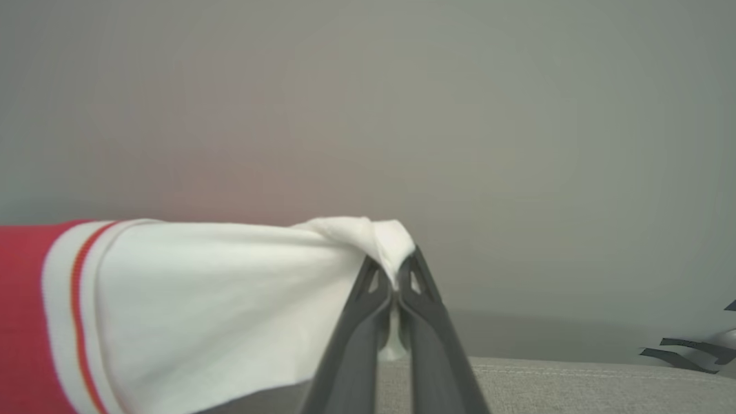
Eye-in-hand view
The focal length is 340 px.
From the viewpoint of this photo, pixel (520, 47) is 22 centimeters away.
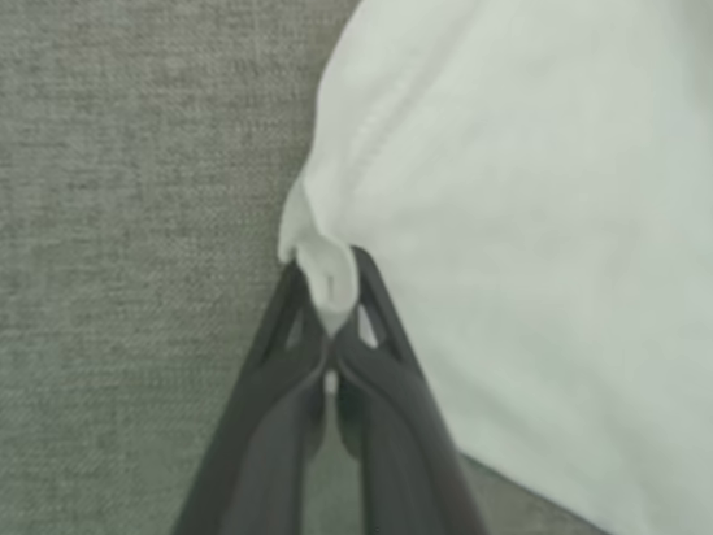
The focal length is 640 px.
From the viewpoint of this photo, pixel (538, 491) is 11 centimeters away.
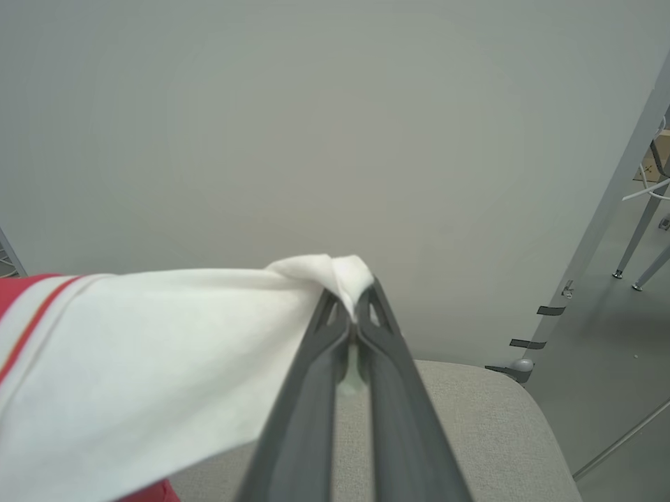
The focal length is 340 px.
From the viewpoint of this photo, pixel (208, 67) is 49 centimeters away.
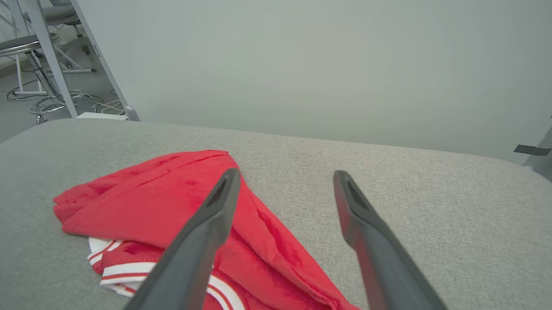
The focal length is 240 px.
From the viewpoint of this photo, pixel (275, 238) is 23 centimeters away.
